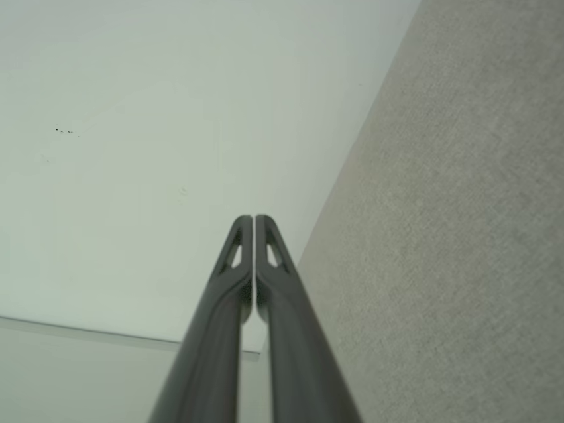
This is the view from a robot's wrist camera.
Operator: What distance is there between point (x=116, y=250) and point (x=63, y=244)?
A) 7.2 centimeters
B) 3.8 centimeters
C) 26.0 centimeters
D) 13.7 centimeters
Robot: D
Operator: What distance is there between point (x=268, y=205) and point (x=110, y=255)?
A) 43.2 centimeters
B) 77.0 centimeters
C) 24.3 centimeters
Robot: A
Operator: What distance is there between point (x=152, y=238) and point (x=17, y=263)?
A) 25.5 centimeters
B) 37.3 centimeters
Robot: B
Operator: Let me know the depth of point (x=541, y=314).
A) 15.8 centimeters
B) 9.5 centimeters
Robot: A
Operator: Checking: how far is point (x=110, y=255) from my camera right now?
A) 114.2 centimeters
B) 79.2 centimeters
Robot: B
Operator: Find the distance between point (x=63, y=244) and the camera.
A) 43.5 centimeters
B) 24.6 centimeters
C) 76.9 centimeters
Robot: C
Operator: Could you estimate how far point (x=116, y=250) is from the camera?
A) 8.9 centimeters
B) 38.0 centimeters
C) 18.4 centimeters
D) 78.3 centimeters
Robot: D
